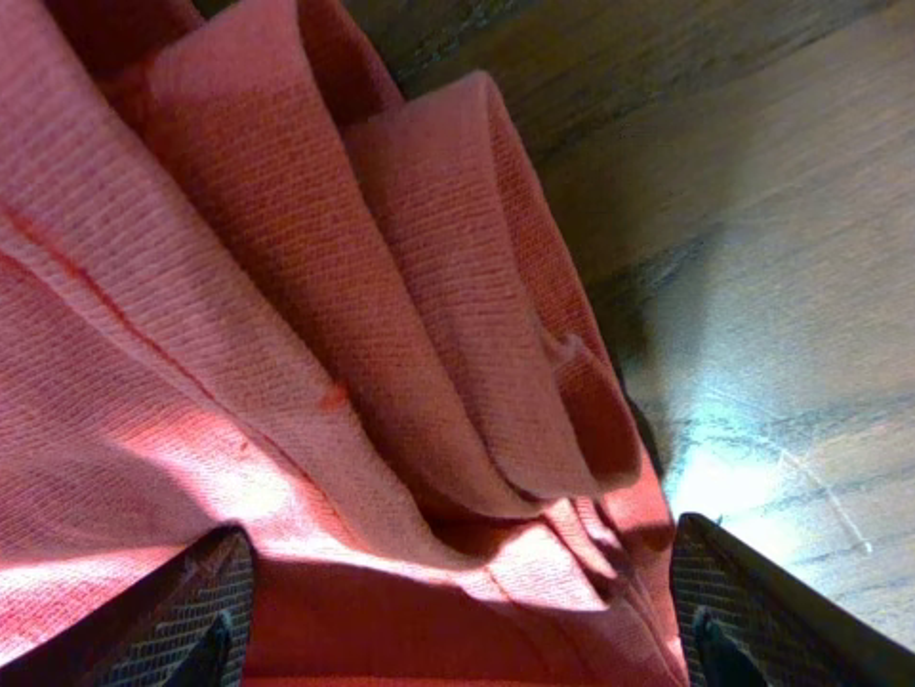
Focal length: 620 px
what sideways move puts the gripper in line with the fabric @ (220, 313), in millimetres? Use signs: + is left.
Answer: 22
